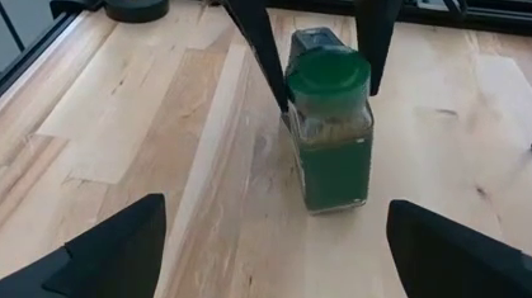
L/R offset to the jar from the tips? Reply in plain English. 4.0cm right, approximately.
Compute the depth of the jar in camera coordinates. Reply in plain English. About 23.0cm.
